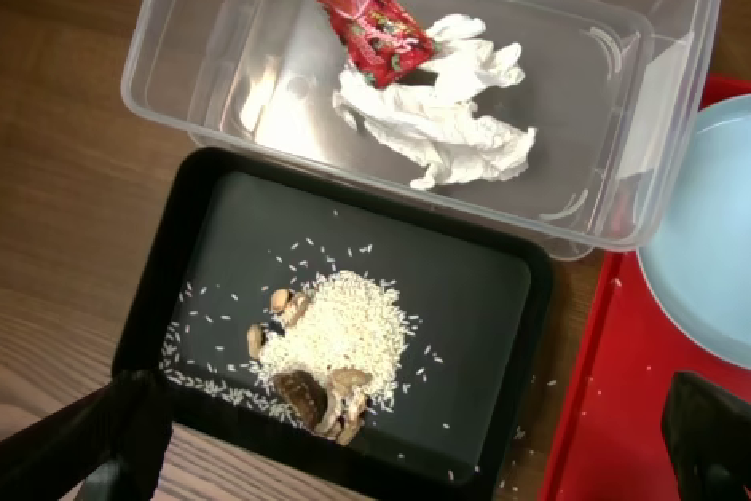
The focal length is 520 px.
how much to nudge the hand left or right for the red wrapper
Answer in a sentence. The left-right offset of the red wrapper with respect to the end effector is 1.9 cm to the left.
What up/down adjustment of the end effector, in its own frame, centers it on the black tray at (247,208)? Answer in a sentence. The gripper's vertical error to the black tray at (247,208), expressed in its own frame, is 9.6 cm down.
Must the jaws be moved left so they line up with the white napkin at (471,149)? nope
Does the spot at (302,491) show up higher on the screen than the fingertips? Nope.
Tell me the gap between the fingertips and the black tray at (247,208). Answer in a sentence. Right now, the black tray is 32.6 cm from the gripper tips.
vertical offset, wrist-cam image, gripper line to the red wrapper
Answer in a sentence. Relative to where the jaws point in the wrist view, the red wrapper is 1.9 cm up.
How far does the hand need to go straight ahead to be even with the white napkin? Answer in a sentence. Depth-wise, along the approach, the white napkin lies in front of the fingers by 26.3 cm.
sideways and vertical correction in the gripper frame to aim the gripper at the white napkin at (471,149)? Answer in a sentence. To line the gripper up with the white napkin at (471,149) in its own frame, it should move 3.6 cm to the right and 4.2 cm down.
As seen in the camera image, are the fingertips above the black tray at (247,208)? Nope.
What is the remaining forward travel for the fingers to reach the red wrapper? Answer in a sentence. In the pointing direction, the distance still to close between the jaws and the red wrapper is 30.8 cm.
